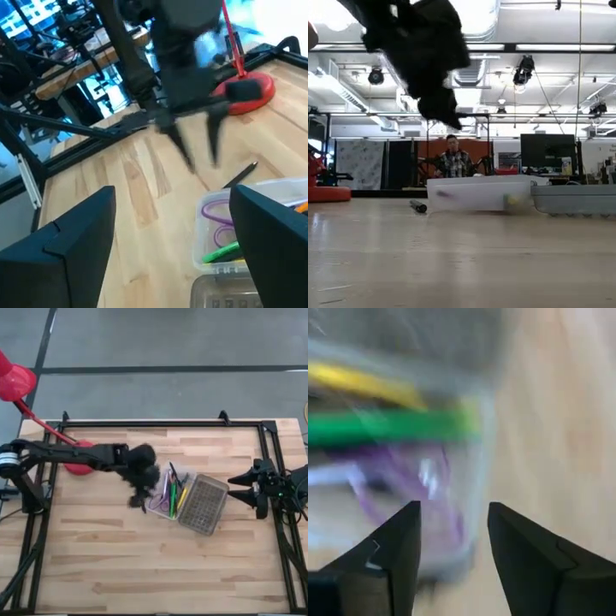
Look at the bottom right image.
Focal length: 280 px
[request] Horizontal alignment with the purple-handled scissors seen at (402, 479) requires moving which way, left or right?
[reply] Left.
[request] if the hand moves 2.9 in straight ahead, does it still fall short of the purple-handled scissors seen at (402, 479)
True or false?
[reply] True.
